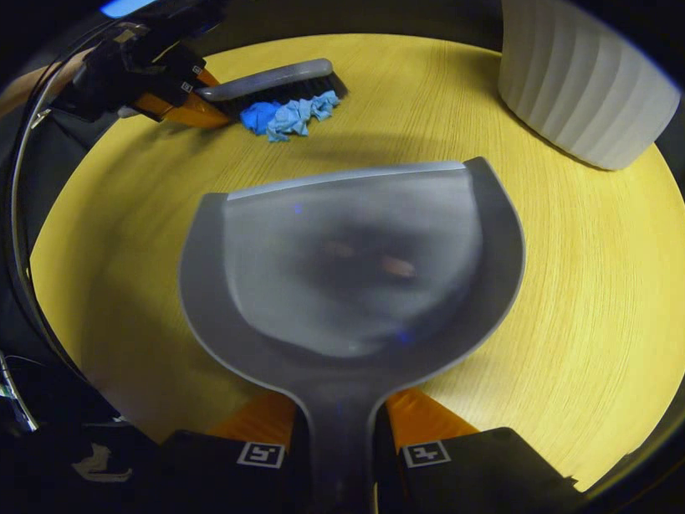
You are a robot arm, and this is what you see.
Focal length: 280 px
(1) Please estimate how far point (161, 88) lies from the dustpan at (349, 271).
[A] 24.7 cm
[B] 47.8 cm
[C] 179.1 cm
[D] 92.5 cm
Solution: A
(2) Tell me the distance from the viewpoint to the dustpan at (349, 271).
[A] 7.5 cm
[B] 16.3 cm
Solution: B
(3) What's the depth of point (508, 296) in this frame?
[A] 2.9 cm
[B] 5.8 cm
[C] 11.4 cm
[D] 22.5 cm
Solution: C
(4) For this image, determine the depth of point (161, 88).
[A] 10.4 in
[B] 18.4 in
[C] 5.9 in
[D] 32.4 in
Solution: C
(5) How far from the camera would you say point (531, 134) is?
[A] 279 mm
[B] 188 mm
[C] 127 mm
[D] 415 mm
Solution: B
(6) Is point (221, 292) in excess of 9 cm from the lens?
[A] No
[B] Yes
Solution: B
